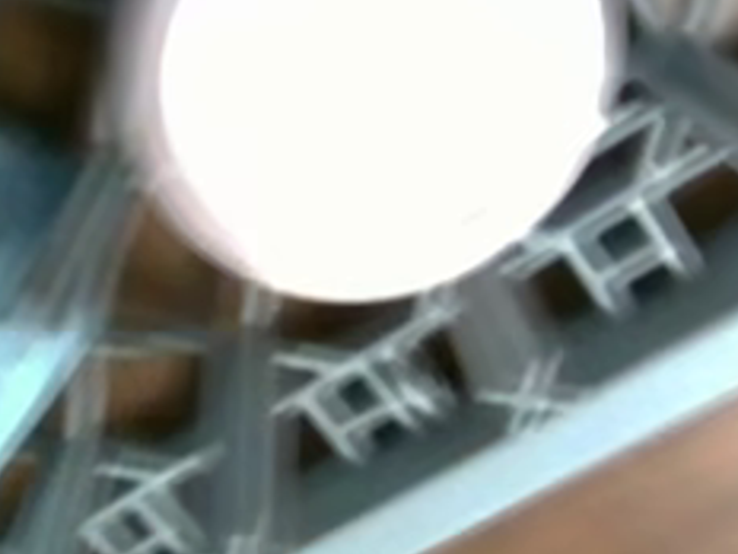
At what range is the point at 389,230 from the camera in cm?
14.0

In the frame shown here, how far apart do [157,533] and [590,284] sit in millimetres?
122

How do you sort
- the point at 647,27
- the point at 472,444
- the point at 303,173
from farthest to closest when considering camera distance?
the point at 472,444, the point at 647,27, the point at 303,173

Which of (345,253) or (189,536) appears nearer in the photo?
(345,253)

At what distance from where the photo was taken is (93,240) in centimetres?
17.6

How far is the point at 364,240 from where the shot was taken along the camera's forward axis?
5.52 inches

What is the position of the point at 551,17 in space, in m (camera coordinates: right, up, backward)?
(0.021, 0.031, -0.131)

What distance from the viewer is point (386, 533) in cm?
24.7

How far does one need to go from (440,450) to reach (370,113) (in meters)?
0.128

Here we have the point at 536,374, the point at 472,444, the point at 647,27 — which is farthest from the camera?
the point at 472,444

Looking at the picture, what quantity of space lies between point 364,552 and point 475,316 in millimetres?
93

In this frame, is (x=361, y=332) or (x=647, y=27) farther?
(x=361, y=332)

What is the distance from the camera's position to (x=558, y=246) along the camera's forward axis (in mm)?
233

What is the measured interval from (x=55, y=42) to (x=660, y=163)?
0.129 m

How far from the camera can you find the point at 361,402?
0.251 meters

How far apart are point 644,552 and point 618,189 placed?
0.112 m

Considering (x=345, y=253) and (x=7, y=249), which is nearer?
(x=345, y=253)

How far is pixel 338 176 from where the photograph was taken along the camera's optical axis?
0.137 meters

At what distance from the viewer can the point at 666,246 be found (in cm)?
23.5

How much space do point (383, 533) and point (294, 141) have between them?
0.136 m

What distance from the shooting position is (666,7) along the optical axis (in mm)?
217

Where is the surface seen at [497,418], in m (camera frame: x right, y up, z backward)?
(0.028, -0.032, -0.244)

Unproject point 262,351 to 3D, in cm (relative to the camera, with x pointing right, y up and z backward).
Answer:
(-2.4, -1.7, -23.1)
